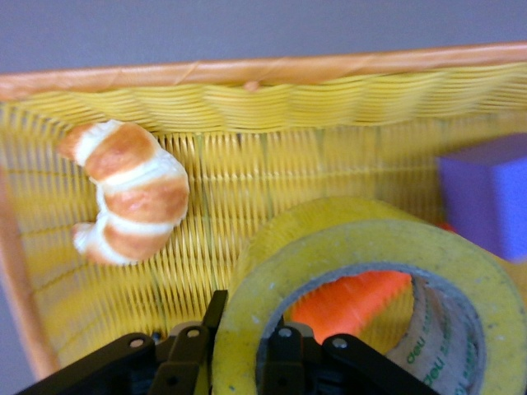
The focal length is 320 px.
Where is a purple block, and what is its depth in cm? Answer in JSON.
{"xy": [483, 176], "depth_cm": 18.9}
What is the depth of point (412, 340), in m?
0.165
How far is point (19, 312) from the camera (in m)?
0.198
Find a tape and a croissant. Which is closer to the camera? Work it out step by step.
Tape: pixel (464, 343), depth ≈ 12.5 cm
Croissant: pixel (142, 183), depth ≈ 19.3 cm
Depths: 12.5 < 19.3
Answer: tape
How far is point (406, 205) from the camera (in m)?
0.245
